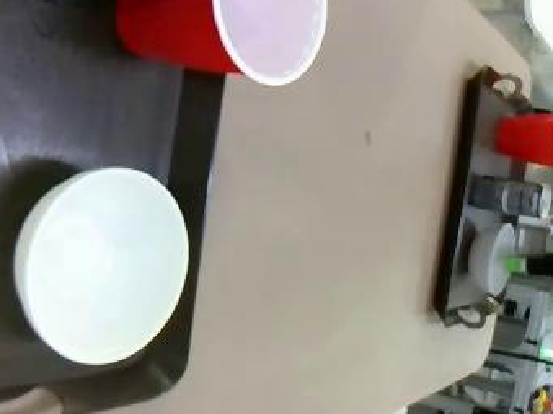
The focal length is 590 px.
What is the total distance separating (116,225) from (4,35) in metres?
0.136

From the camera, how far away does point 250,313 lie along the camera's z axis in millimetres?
608

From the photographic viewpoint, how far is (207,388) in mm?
565

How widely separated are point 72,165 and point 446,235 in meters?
0.712

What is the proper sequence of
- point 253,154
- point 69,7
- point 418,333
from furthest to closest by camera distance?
point 418,333, point 253,154, point 69,7

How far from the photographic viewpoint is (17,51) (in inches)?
13.05

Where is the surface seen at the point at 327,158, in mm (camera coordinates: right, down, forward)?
(57, -55, 674)

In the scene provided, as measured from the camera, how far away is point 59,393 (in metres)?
0.399

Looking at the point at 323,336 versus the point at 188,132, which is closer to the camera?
the point at 188,132

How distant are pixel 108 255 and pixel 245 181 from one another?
0.235 metres

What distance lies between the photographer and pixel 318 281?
28.02 inches

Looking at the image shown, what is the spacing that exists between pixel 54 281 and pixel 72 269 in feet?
0.043

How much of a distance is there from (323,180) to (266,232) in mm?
108

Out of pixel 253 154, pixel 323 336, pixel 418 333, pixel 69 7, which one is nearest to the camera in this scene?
pixel 69 7

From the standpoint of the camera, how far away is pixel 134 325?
368mm

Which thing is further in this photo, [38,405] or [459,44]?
[459,44]

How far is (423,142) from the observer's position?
0.908m

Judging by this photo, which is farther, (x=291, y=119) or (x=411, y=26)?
(x=411, y=26)

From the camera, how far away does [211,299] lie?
0.544m

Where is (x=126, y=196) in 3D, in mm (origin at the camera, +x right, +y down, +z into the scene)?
(-90, -7, 347)

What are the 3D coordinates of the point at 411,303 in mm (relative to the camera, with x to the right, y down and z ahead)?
(234, 167, 997)

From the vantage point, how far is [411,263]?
37.97 inches

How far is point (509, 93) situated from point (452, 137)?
0.523 feet
